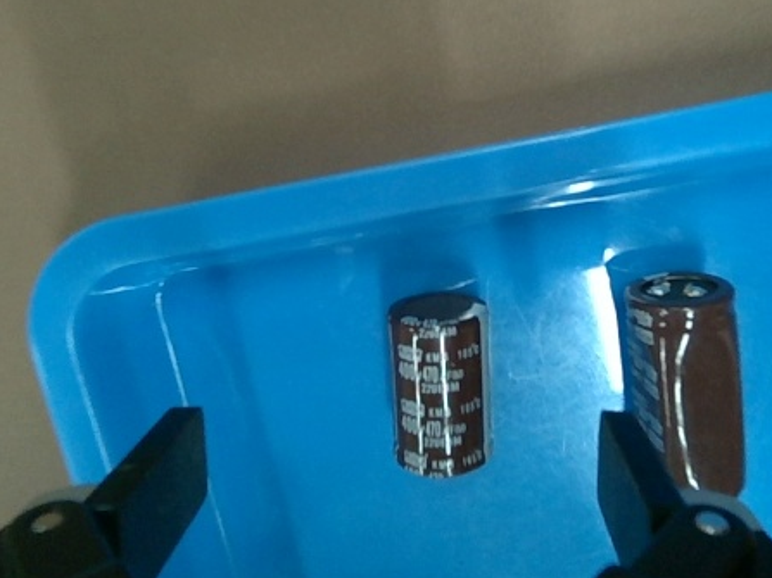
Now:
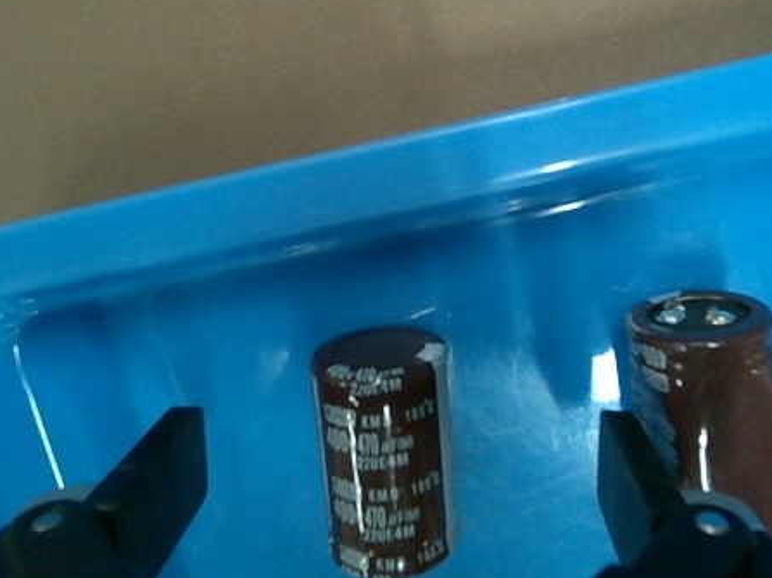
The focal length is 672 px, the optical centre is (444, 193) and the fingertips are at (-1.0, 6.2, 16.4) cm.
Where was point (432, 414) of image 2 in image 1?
[477, 355]
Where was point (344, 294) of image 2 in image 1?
[411, 264]
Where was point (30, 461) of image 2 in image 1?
[166, 382]
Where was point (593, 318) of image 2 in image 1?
[600, 289]
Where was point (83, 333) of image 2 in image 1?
[212, 286]
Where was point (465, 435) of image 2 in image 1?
[498, 378]
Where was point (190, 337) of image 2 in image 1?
[293, 291]
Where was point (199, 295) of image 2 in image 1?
[301, 260]
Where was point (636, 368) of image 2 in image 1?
[630, 327]
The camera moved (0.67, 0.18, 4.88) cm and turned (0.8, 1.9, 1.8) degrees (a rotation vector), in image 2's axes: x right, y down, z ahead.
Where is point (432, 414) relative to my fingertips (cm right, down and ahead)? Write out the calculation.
Match in image 1: (477, 355)
Lens distortion: small
Corrected for the turn = (477, 355) rotated by (-0.8, -1.9, -1.8) degrees = (460, 364)
Disparity in y = 364 − 414 = -50 px
Pixels from centre = 364 − 193 = 171 px
Depth = (focal length × move down − pixels from centre × move ahead) ÷ disparity = (672 × 0.18 − 171 × 4.88) ÷ (-50) = (120.96 − 834.48) ÷ (-50) = -713.52 ÷ (-50) = 14.3 cm
Right of the camera = (x − centre x) × depth ÷ focal length = (432 − 444) × 14.3 ÷ 672 = -0.3 cm
Down from the camera = (y − centre y) × depth ÷ focal length = (414 − 193) × 14.3 ÷ 672 = 4.7 cm
Offset = (right, down, depth) − fingertips = (-0.3, 4.7, 14.3) − (-1.0, 6.2, 16.4) = (0.7, -1.5, -2.1) cm
Would closing now pinch that exact spot? maybe
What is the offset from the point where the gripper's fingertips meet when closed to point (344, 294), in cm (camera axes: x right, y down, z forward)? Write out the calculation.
Match in image 1: (411, 264)
Lens distortion: small
Corrected for the turn = (411, 264) rotated by (-0.8, -1.9, -1.8) degrees = (391, 275)
Disparity in x = 391 − 344 = 47 px
Pixels from centre = 391 − 444 = -53 px
Depth = (focal length × move right − pixels from centre × move ahead) ÷ disparity = (672 × 0.67 − (-53) × 4.88) ÷ 47 = (450.24 − (-258.64)) ÷ 47 = 708.88 ÷ 47 = 15.1 cm
Right of the camera = (x − centre x) × depth ÷ focal length = (344 − 444) × 15.1 ÷ 672 = -2.2 cm
Down from the camera = (y − centre y) × depth ÷ focal length = (294 − 193) × 15.1 ÷ 672 = 2.3 cm
Offset = (right, down, depth) − fingertips = (-2.2, 2.3, 15.1) − (-1.0, 6.2, 16.4) = (-1.2, -3.9, -1.3) cm
Would closing now pinch that exact spot? no
